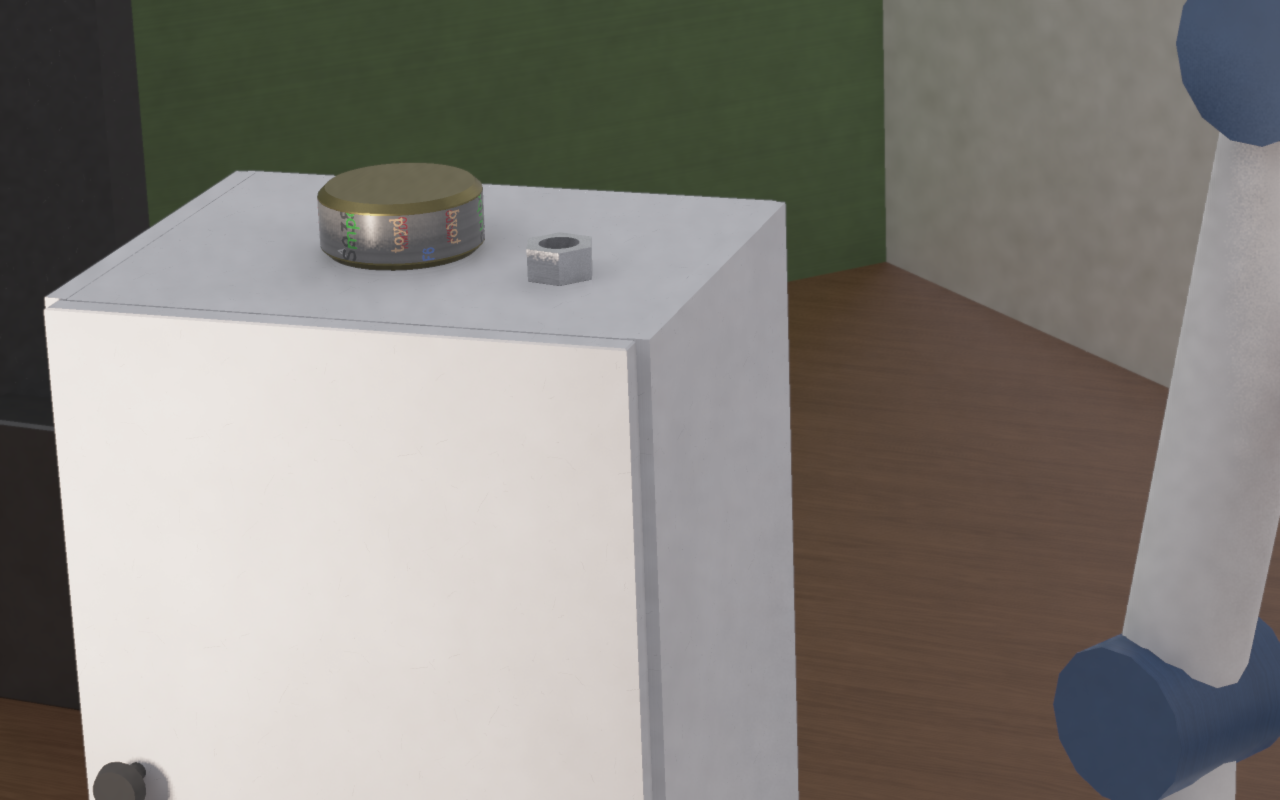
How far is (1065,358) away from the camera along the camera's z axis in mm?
5777

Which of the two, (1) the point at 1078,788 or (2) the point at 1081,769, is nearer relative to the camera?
(2) the point at 1081,769

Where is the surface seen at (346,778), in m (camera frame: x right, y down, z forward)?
(-0.148, 0.191, 1.845)

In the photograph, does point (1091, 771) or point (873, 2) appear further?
point (873, 2)

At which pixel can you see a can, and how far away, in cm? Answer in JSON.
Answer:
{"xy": [401, 216], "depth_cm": 183.5}

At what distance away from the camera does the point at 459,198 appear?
185.1 centimetres

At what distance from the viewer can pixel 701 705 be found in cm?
185.6

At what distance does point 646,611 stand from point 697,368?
0.12 metres

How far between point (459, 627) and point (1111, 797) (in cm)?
46.8

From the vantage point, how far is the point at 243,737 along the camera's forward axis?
6.092 feet

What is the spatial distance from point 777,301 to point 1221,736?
1.205 ft

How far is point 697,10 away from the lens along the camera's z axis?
597.1 cm

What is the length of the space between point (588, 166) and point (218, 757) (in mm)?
4127

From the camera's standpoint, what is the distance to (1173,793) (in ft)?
6.76

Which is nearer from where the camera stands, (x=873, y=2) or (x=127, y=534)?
(x=127, y=534)

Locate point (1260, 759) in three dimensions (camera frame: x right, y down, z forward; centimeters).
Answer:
(74.1, 42.9, 436.0)

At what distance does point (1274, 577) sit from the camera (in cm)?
489.4

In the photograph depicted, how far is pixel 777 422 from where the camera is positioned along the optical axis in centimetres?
195.6
